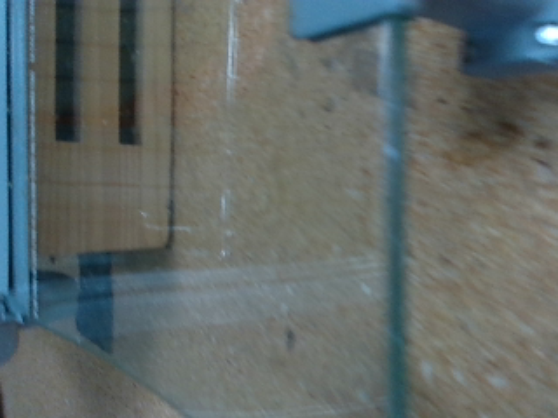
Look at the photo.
Identify whichever of the point at (70, 199) and the point at (482, 164) lies farther from the camera.
the point at (70, 199)
is the camera less than 40 centimeters away from the point at (173, 119)
Write 1 for yes and 0 for no.
1
What's the depth of the point at (238, 347) in this frame?
20.3 centimeters
Guess how far the point at (166, 154) is from the lens.
23.2 centimeters
